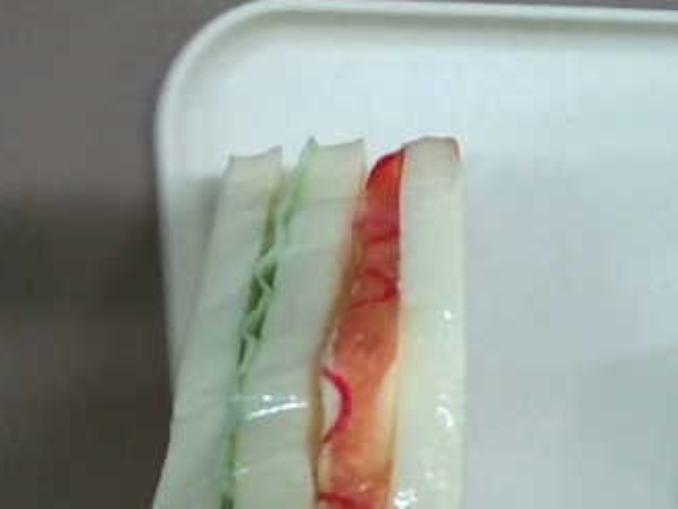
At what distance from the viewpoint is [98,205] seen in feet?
0.727

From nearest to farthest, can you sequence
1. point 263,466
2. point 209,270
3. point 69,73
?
point 263,466 < point 209,270 < point 69,73

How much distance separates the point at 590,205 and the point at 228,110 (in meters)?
0.104

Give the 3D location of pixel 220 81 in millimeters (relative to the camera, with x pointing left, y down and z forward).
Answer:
(30, -44, 218)

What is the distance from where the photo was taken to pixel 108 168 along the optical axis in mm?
221

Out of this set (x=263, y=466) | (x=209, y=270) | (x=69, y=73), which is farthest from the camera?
(x=69, y=73)

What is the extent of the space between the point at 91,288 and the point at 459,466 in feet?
0.454

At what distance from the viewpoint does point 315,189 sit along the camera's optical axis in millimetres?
153

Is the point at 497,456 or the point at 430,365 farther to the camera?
the point at 497,456

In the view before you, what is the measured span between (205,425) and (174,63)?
0.403 ft

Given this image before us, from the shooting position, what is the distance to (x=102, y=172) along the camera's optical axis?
22.1cm

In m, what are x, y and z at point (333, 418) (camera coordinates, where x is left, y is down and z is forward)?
(0.001, 0.024, 0.116)

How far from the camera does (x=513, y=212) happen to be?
226 mm

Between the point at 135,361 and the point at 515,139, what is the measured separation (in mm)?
122

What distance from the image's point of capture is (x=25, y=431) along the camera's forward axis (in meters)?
0.228

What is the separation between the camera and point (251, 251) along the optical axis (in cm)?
14.6

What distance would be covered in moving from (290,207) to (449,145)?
3.4cm

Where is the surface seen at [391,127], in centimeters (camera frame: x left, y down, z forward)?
(-1.5, -3.4, 22.2)

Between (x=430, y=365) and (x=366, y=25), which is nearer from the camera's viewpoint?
(x=430, y=365)

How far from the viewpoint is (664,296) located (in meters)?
0.231

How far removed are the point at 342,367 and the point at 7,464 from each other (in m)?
0.148

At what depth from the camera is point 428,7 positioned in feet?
0.711
